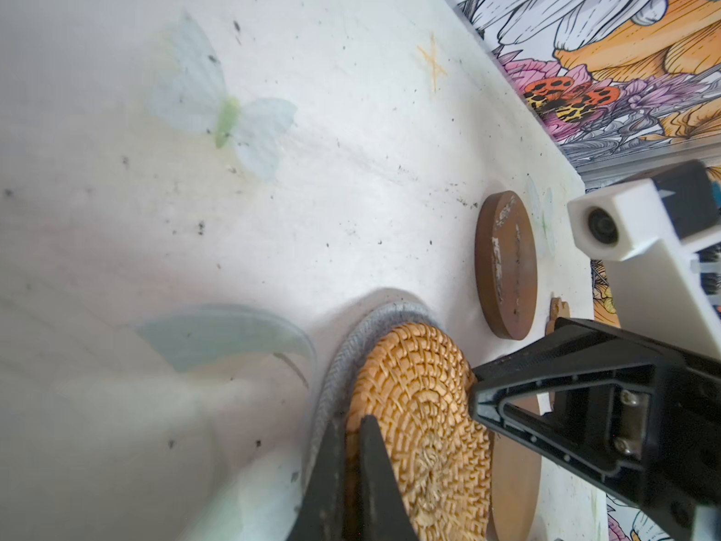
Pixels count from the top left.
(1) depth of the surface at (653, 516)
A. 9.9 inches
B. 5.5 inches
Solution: B. 5.5 inches
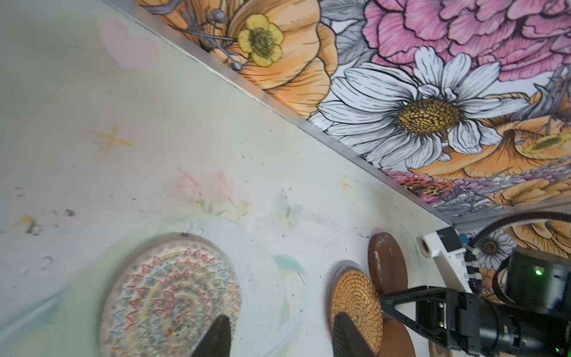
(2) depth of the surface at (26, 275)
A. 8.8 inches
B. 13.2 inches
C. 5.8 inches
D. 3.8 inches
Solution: C. 5.8 inches
